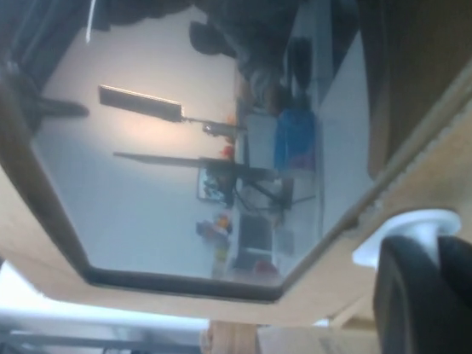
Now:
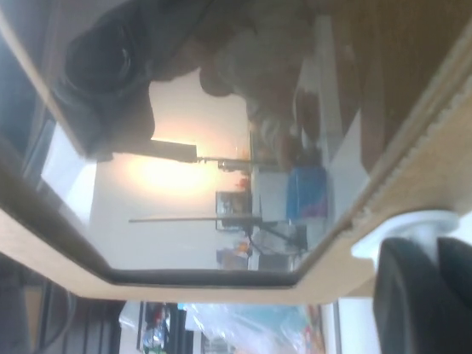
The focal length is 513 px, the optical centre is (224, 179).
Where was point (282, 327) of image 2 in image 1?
out of view
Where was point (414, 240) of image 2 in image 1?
moved
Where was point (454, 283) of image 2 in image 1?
on the gripper
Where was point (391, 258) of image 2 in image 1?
on the gripper
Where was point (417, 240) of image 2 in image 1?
moved
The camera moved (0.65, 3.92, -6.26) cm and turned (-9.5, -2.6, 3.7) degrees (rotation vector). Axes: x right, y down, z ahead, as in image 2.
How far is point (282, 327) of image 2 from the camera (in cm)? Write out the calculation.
Match in image 1: out of view, so can't triangulate
Estimated depth ≈ 110.5 cm
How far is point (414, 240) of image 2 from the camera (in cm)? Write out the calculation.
Match in image 1: it moved, so can't triangulate
Estimated depth ≈ 11.4 cm
